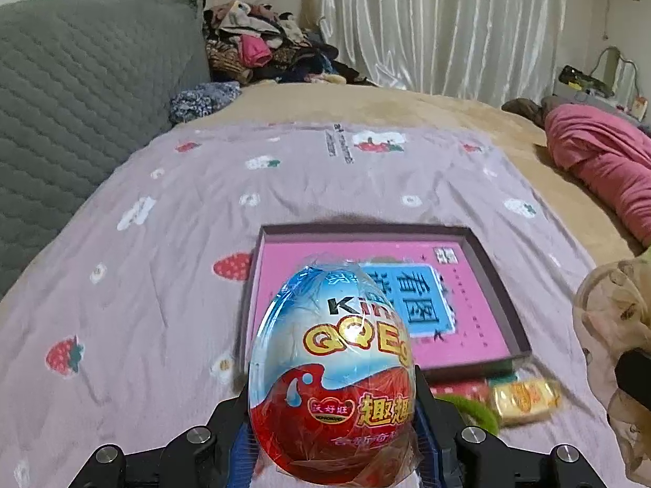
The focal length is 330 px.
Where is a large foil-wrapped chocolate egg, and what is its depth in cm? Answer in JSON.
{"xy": [331, 374], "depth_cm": 7.8}
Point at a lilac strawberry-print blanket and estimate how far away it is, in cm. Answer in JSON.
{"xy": [134, 269], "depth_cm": 39.2}
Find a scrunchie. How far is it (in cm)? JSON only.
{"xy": [618, 314], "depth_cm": 9.7}
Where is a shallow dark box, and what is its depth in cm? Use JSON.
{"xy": [498, 296], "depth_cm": 37.9}
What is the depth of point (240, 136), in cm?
72.8
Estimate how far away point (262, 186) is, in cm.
54.3
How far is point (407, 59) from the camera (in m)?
1.964
